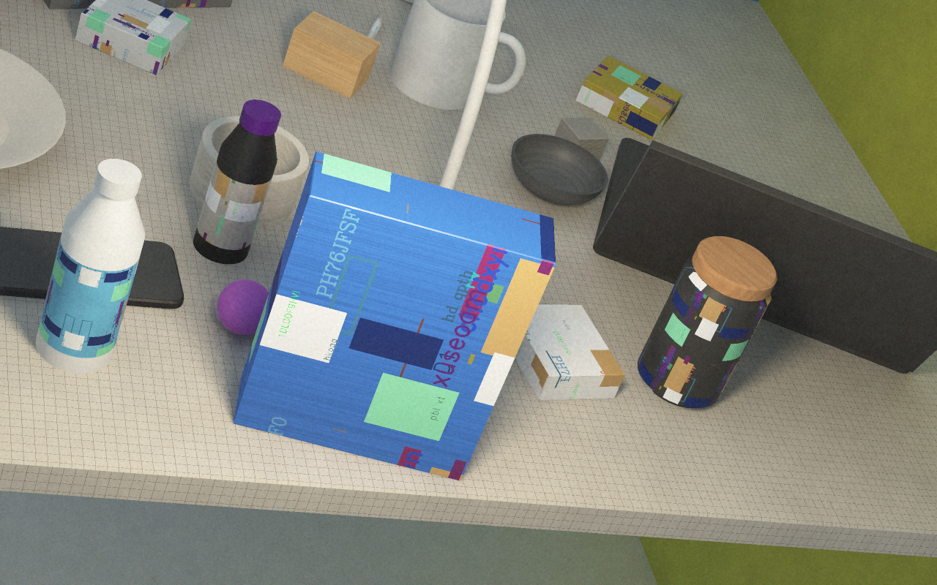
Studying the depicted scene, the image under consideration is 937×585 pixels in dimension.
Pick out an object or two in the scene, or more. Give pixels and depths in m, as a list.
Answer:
- jar [707,322]: 1.486 m

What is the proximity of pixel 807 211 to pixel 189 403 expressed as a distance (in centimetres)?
52.6

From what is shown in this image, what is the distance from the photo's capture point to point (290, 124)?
1691mm

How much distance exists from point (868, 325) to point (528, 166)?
0.35 metres

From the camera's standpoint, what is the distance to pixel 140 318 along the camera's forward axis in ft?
4.62

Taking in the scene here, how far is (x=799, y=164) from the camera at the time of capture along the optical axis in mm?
1947

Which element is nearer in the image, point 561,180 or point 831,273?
point 831,273

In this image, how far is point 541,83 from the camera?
190.6cm

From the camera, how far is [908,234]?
190.1 cm

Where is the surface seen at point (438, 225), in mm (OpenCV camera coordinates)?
(-20, -45, 1252)

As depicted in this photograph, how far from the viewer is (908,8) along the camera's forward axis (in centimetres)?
194.8

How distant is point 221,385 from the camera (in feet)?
4.52

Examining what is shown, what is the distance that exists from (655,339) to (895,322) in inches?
9.28

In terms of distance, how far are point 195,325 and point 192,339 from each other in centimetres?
1.7

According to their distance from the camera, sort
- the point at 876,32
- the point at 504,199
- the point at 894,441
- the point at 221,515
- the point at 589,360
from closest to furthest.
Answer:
the point at 589,360 < the point at 894,441 < the point at 504,199 < the point at 876,32 < the point at 221,515

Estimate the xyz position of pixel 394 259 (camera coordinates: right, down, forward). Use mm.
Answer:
(-50, -22, 1261)

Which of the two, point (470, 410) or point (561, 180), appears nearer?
point (470, 410)

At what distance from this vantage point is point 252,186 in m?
1.45
